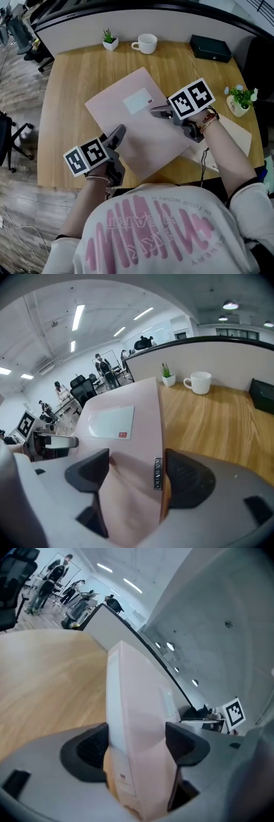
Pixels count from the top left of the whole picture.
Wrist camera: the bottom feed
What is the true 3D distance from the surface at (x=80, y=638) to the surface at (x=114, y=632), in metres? 0.246
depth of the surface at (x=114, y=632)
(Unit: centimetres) 52.2
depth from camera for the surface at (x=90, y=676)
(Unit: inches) 11.2
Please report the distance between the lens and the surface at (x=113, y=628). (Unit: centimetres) 50.4
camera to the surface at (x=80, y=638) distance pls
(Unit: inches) 15.1
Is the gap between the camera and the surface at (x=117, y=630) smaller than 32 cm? no
